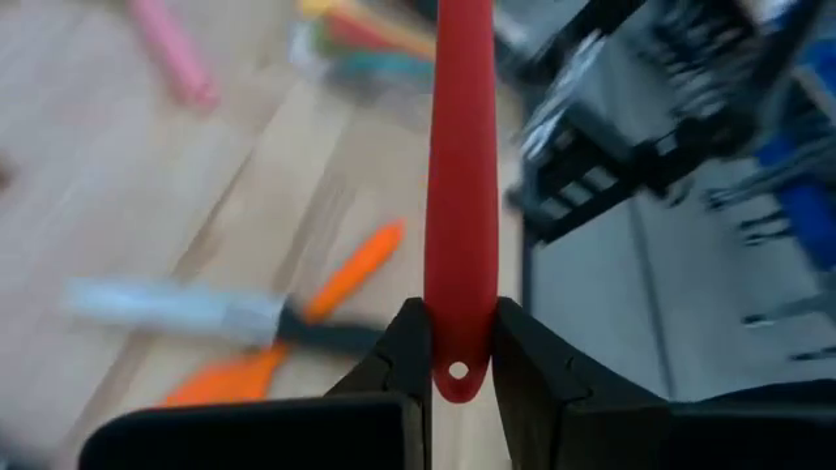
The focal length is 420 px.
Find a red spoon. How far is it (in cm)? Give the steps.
Location: (463, 217)
Endpoints: (427, 201), (497, 201)
Size in pixels = 497 − 427 = 70 px
Real size ≈ 1.5 cm
Distance = focal length × real size / size in pixels = 420 × 1.5 / 70 = 9.0 cm
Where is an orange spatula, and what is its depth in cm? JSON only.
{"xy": [233, 380], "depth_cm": 19.6}
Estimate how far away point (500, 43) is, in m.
0.52
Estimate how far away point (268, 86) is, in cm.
30.5
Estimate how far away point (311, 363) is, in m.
0.23
